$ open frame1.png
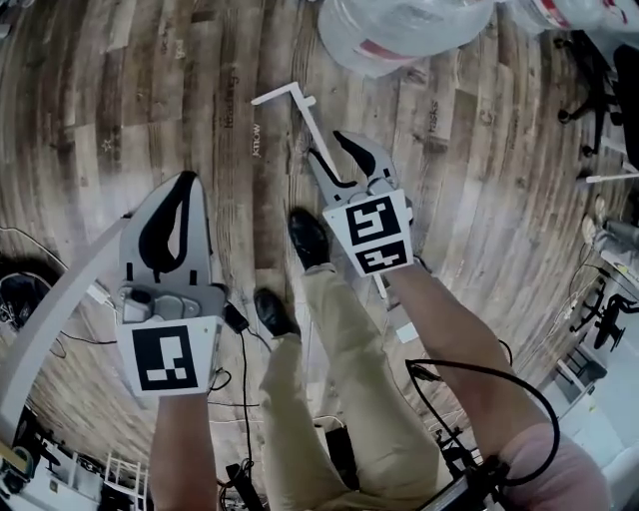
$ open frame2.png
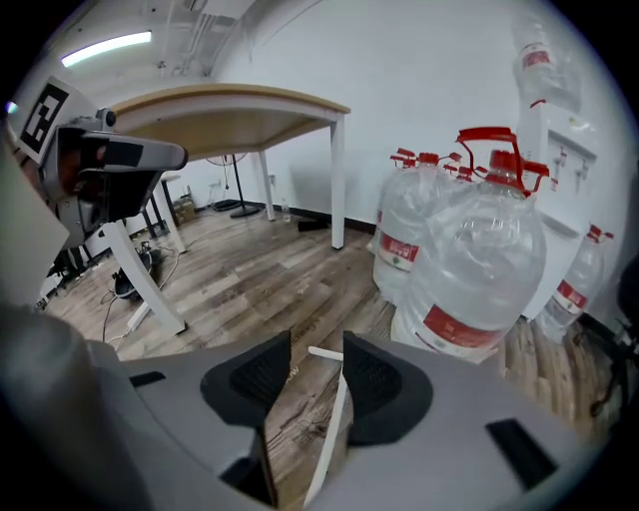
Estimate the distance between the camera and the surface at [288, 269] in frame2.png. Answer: The surface at [288, 269] in frame2.png has a depth from the camera of 0.749 metres.
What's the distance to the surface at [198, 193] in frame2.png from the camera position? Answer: The photo places the surface at [198, 193] in frame2.png at a depth of 2.424 metres.
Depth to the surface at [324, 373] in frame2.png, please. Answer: The camera sees the surface at [324, 373] in frame2.png at a depth of 0.337 metres.
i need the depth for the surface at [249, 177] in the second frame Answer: The z-distance from the camera to the surface at [249, 177] in the second frame is 1.946 metres.
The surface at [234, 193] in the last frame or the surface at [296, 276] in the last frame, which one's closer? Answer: Of the two, the surface at [296, 276] in the last frame and the surface at [234, 193] in the last frame, the one nearest the camera is the surface at [296, 276] in the last frame.
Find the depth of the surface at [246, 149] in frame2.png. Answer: The surface at [246, 149] in frame2.png sits 1.021 metres from the camera.
